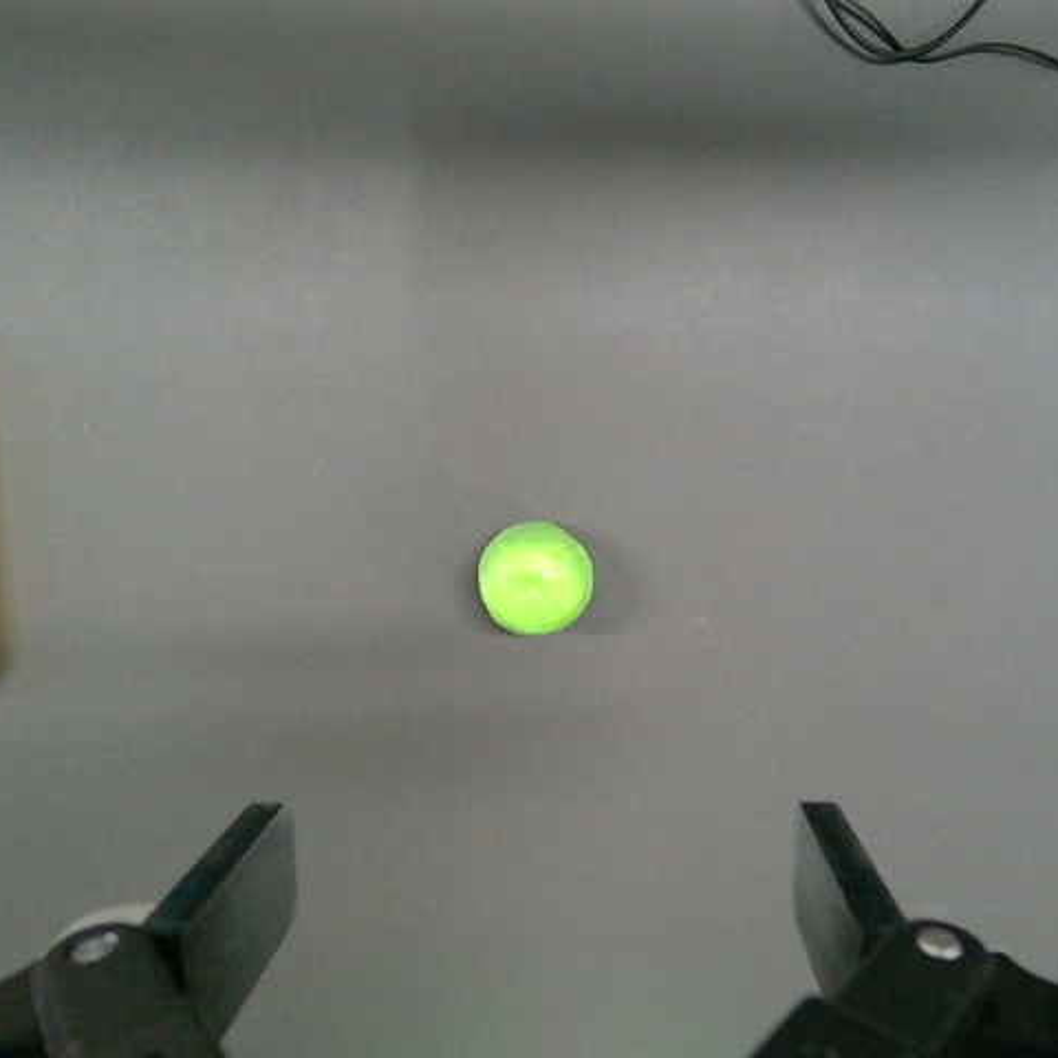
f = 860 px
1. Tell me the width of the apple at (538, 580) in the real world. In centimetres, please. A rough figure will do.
7 centimetres
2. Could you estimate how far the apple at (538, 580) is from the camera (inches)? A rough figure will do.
21 inches
